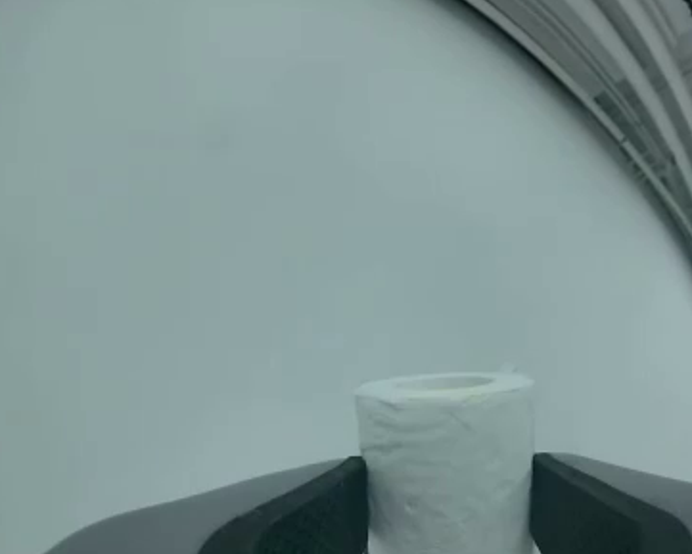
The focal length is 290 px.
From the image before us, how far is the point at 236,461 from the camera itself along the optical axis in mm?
221

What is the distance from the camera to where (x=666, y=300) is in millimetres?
782

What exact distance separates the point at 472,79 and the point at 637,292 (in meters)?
0.85

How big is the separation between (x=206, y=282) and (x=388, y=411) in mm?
242

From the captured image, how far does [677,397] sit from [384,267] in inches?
50.64

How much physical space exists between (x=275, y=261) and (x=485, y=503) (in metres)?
0.27

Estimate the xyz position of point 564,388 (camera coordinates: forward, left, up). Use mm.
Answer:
(367, -359, -185)

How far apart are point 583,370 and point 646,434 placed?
1.322 feet

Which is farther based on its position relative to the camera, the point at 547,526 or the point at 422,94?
the point at 422,94

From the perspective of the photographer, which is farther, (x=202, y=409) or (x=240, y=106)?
(x=240, y=106)

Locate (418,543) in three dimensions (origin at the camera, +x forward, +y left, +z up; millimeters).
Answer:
(66, -17, -82)

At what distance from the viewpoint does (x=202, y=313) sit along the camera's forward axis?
0.855 feet

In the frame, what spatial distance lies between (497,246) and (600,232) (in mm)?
551

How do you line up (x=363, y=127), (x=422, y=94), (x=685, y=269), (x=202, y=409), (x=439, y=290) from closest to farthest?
1. (x=202, y=409)
2. (x=439, y=290)
3. (x=363, y=127)
4. (x=422, y=94)
5. (x=685, y=269)

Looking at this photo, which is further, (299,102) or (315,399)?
(299,102)

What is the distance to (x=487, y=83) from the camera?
26.50 inches

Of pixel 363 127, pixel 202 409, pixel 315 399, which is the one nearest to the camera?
pixel 202 409

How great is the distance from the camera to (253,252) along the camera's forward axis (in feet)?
0.97

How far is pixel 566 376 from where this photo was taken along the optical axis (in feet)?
1.25

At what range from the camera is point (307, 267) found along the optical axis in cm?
30.9

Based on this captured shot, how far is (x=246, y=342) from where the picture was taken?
0.863 feet

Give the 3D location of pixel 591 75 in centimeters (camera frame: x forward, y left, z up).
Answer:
(90.3, -102.7, 100.4)

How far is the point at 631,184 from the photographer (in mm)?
1085
